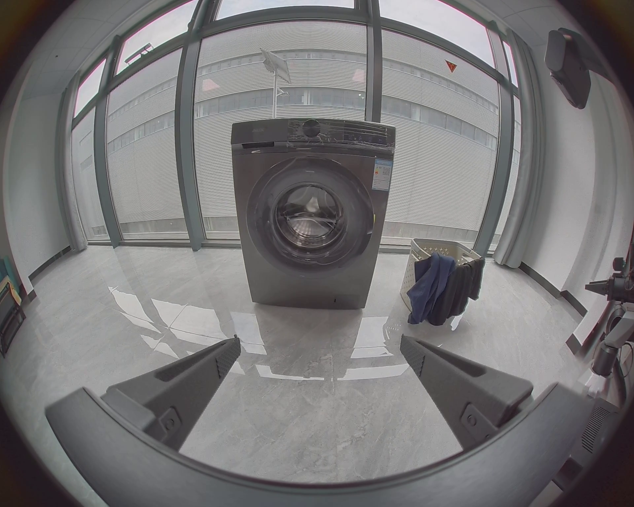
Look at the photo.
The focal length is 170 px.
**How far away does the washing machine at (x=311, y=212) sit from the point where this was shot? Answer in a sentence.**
The washing machine at (x=311, y=212) is at a depth of 64.7 cm.

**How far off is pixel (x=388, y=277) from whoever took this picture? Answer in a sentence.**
The distance between the lens and pixel (x=388, y=277) is 115.1 cm.

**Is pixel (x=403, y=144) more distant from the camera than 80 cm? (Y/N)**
Y.

